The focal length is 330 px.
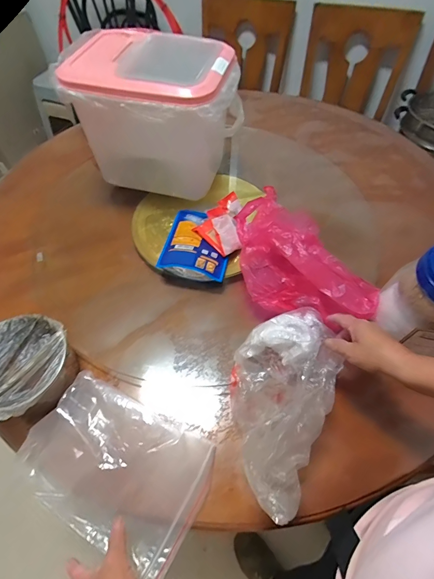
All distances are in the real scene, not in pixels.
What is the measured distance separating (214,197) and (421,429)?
60.2cm

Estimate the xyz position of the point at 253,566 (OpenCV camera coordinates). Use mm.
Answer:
(109, 825, 953)

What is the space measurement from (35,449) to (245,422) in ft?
1.063

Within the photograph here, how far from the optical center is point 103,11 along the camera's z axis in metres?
1.284

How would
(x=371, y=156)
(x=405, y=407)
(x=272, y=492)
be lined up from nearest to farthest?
(x=272, y=492), (x=405, y=407), (x=371, y=156)

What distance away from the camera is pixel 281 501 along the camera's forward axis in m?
0.387

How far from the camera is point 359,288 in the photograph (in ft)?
1.780

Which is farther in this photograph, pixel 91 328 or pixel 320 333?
pixel 91 328

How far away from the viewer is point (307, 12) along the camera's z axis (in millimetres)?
1163

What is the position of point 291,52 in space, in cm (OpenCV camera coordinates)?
(28.8, -91.9, 128.6)

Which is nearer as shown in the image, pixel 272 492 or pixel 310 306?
pixel 272 492

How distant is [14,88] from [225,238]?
1.610m

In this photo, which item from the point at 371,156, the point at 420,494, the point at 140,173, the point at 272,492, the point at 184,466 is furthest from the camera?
the point at 371,156

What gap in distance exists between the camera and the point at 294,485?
413mm

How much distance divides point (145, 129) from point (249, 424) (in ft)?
1.768

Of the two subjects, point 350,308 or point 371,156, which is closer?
point 350,308

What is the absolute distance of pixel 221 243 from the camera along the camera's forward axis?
651 millimetres

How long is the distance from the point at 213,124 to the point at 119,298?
38.5 cm

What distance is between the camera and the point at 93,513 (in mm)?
464

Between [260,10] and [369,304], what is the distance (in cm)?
123.2

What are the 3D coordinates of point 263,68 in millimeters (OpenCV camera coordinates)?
(190, -904, 1358)

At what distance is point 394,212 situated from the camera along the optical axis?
828mm

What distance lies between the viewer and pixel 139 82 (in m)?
0.553
